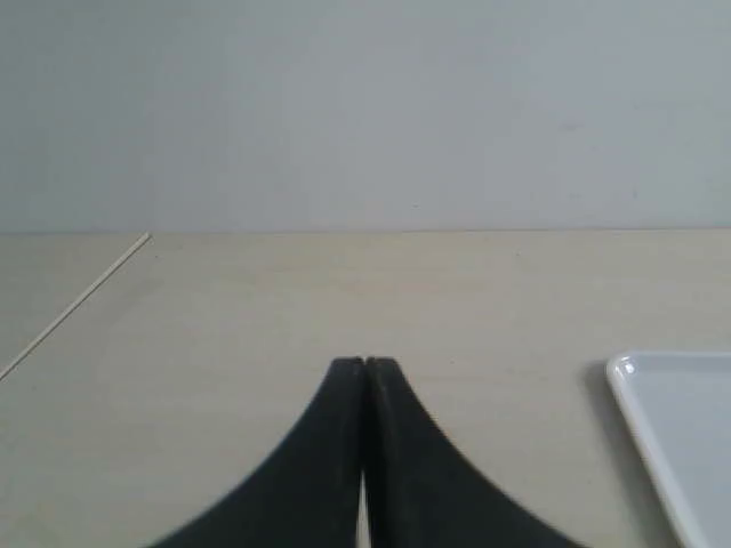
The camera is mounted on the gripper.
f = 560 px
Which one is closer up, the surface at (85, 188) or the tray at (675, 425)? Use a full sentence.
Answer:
In the depth comparison of the surface at (85, 188) and the tray at (675, 425), the closer one is the tray at (675, 425).
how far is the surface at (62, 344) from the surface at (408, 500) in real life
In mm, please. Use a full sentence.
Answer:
In the real scene, the surface at (408, 500) and the surface at (62, 344) are separated by 552 mm, point to point.
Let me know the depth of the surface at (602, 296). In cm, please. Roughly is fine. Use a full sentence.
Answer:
Relative to the camera, the surface at (602, 296) sits at a depth of 55 cm.
